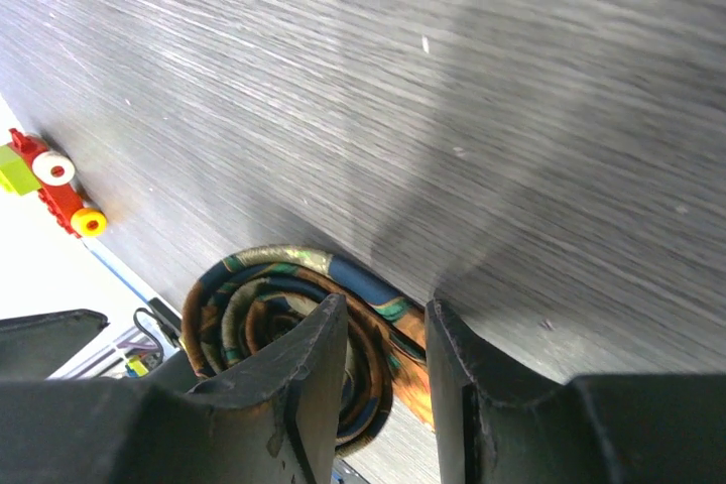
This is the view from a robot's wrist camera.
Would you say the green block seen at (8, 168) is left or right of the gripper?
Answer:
left
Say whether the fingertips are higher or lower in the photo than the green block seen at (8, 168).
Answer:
lower
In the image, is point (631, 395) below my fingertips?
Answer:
yes
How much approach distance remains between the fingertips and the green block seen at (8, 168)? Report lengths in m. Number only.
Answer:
0.196
